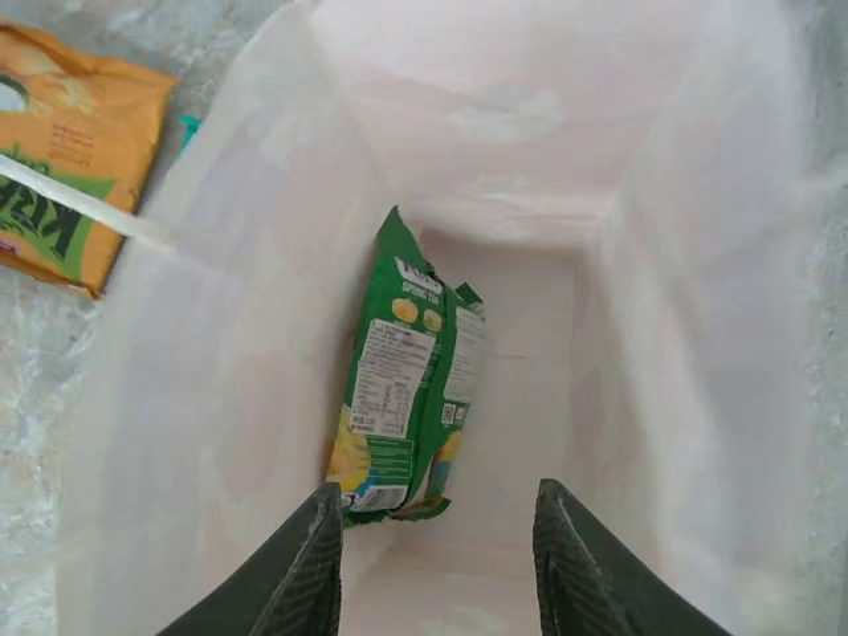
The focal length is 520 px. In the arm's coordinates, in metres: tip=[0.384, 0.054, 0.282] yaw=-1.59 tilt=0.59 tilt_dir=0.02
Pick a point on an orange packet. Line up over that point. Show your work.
Orange packet: pixel (81, 113)
Where the gripper would land: (448, 419)
Error right in the picture ≈ -0.258 m
Error up in the picture ≈ 0.215 m
Picture right, in the arm's axes = (cos(yaw), sin(yaw)) = (cos(-1.59), sin(-1.59)) = (-0.019, -1.000)
Picture up, in the arm's axes = (-sin(yaw), cos(yaw)) = (1.000, -0.019)
Move = error right · picture right + error up · picture up = -0.258 · (-0.019, -1.000) + 0.215 · (1.000, -0.019) = (0.220, 0.254) m
New position = tip + move = (0.384, 0.054) + (0.220, 0.254) = (0.604, 0.308) m
Distance to move = √(0.220² + 0.254²) = 0.336 m
Lined up before the move (within 0.02 m)? 0.336 ≥ 0.02, so no
